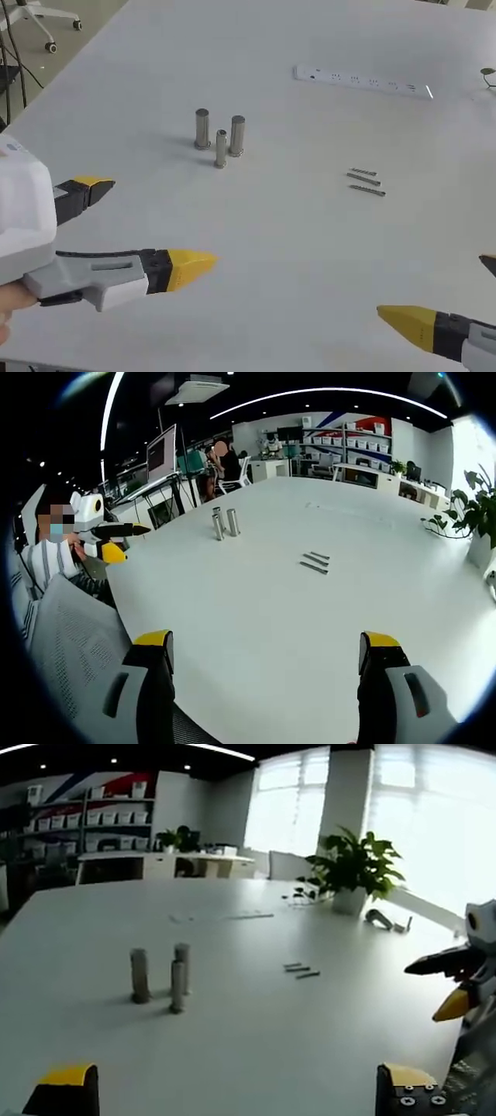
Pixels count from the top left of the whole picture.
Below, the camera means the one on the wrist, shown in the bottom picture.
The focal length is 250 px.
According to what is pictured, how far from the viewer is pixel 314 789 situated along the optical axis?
3.001 meters

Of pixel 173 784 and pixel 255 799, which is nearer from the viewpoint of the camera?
pixel 255 799

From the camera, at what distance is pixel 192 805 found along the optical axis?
16.020 ft

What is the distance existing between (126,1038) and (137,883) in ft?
2.819

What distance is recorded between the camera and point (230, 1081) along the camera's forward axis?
7.39 inches

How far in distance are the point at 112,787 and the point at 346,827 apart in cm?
460.1

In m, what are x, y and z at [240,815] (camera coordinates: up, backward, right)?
(2.198, -4.307, -0.113)

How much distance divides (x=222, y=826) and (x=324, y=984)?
499.1 centimetres

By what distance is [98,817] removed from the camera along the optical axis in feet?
12.744

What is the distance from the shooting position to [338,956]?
509mm

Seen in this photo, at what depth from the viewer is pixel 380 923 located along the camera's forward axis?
890mm

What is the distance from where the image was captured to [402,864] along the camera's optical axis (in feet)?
7.075

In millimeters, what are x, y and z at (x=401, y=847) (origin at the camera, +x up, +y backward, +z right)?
(923, -2134, 1631)

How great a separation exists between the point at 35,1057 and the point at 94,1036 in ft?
0.243

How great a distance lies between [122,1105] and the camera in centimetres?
14.0

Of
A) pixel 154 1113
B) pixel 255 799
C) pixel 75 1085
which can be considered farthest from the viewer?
pixel 255 799

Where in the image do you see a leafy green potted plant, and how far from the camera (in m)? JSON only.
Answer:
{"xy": [353, 870], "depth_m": 0.872}

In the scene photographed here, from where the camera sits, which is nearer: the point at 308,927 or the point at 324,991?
the point at 324,991
